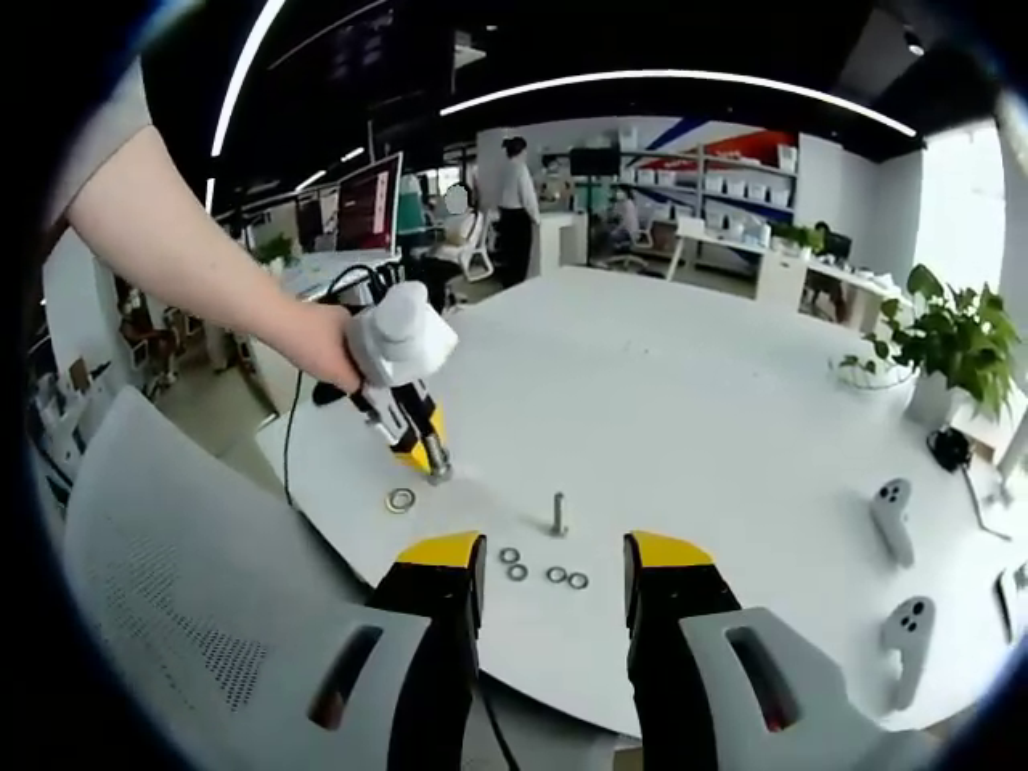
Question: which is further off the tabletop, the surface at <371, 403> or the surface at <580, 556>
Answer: the surface at <371, 403>

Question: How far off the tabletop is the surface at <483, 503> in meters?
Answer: roughly 0.000 m

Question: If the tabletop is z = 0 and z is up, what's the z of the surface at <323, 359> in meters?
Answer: roughly 0.184 m

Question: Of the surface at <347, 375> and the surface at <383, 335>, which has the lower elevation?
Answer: the surface at <347, 375>

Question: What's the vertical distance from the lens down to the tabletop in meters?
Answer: roughly 0.287 m

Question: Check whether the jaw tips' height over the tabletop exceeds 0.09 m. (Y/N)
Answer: Y

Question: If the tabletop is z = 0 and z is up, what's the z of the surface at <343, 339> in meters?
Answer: roughly 0.193 m

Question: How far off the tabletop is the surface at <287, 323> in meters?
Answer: roughly 0.222 m

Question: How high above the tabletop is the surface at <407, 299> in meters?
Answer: roughly 0.222 m

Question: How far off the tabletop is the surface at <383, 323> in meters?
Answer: roughly 0.210 m

